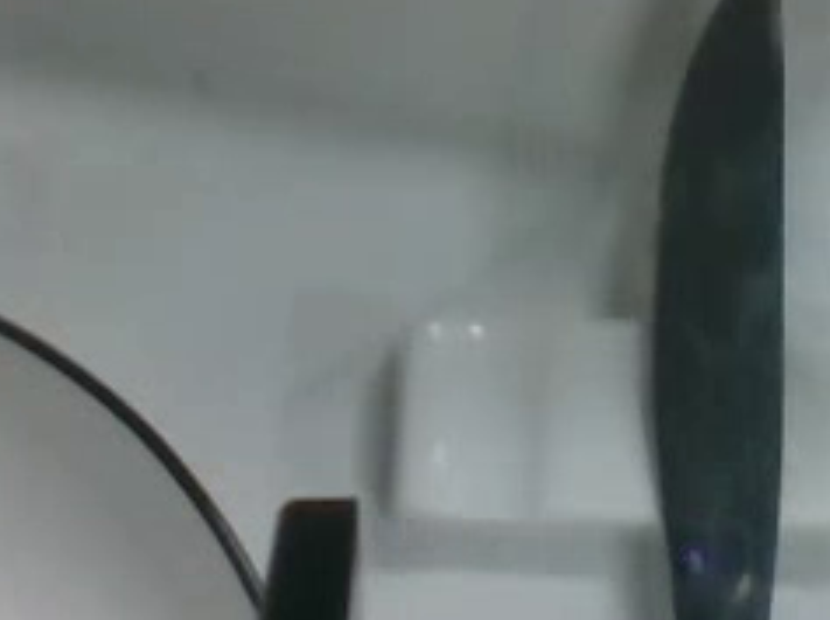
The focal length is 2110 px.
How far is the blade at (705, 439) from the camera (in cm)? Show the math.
True size ~ 1.8 cm
Endpoints: (653, 439), (779, 439)
Apparent size = 779 - 653 = 126 px
Depth = focal length * true size / apparent size = 2110 * 1.8 / 126 = 30.1 cm
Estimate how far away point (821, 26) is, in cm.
33.3
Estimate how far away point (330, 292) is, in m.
0.324
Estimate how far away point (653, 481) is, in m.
0.299
